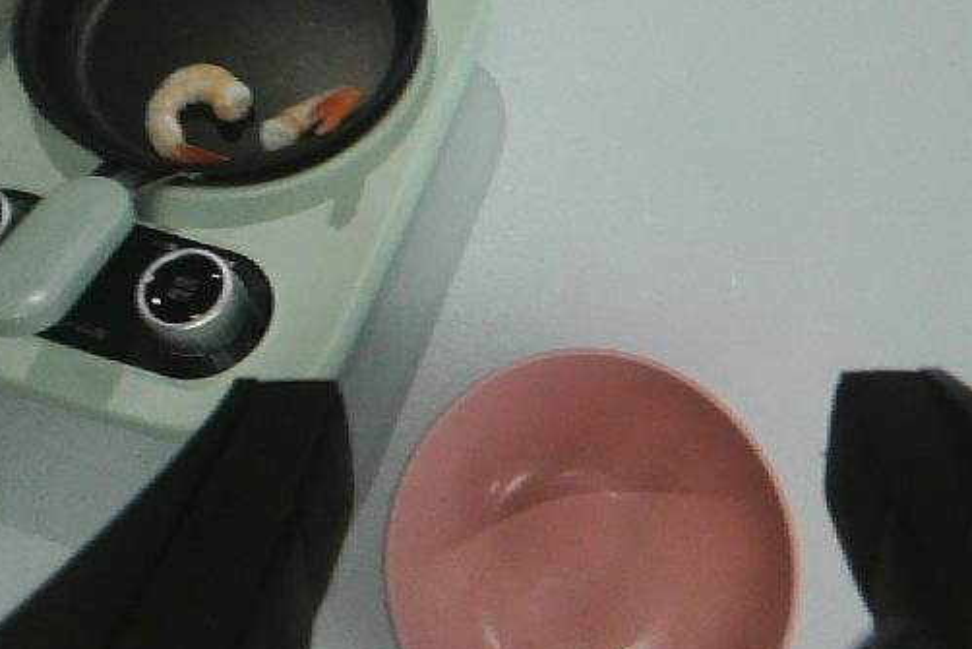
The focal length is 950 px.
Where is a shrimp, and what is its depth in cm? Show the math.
Pixel: (318, 113)
Opposite edges: (262, 139), (358, 98)
Size in the image = √((358 - 262)² + (139 - 98)²) = 104 px
Physical size ≈ 4.3 cm
Distance from the camera = focal length × physical size / size in the image = 950 × 4.3 / 104 = 39.3 cm
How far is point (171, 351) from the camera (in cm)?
33.6
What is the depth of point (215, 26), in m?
0.424
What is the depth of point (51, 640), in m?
0.067
